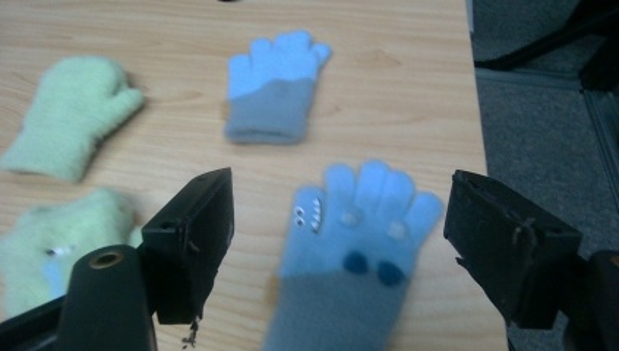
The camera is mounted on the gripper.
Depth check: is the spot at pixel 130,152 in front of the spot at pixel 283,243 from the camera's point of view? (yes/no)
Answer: No
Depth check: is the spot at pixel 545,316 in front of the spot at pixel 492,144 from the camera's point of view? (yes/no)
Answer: Yes
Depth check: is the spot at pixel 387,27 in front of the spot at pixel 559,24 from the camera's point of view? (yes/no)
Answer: Yes
